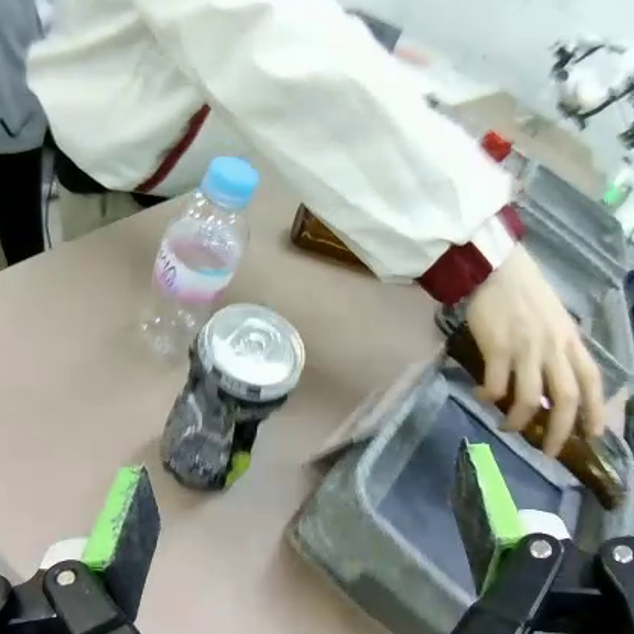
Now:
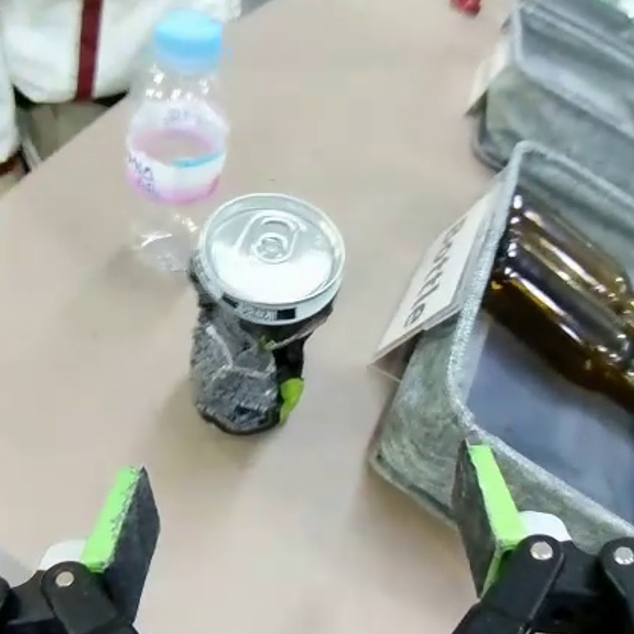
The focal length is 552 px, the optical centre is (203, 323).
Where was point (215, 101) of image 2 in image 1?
[237, 232]
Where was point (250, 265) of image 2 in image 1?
[236, 353]
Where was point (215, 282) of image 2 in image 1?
[209, 357]
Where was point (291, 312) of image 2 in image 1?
[257, 391]
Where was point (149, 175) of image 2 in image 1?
[172, 273]
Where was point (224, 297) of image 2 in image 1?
[213, 369]
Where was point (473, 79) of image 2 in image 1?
hidden
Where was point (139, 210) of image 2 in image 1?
[156, 297]
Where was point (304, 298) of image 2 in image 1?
[269, 385]
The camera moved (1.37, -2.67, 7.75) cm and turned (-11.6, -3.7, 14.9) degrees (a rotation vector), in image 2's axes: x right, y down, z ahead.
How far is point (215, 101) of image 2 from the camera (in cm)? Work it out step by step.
In image 1: (237, 232)
Lens distortion: too large to triangulate
Depth ≈ 26.4 cm
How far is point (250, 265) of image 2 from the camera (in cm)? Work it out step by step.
In image 1: (236, 353)
Lens distortion: small
Without the rotation = (236, 353) rotated by (11.6, 3.7, -14.9) degrees = (264, 227)
Parallax in y = 227 - 265 = -38 px
Pixels from centre = 227 - 323 = -96 px
Depth = (focal length × move down - pixels from centre × move ahead) / parallax = (552 × (-2.67) - (-96) × 7.75) / (-38) = (-1473.84 - (-744)) / (-38) = -729.84 / (-38) = 19.2 cm
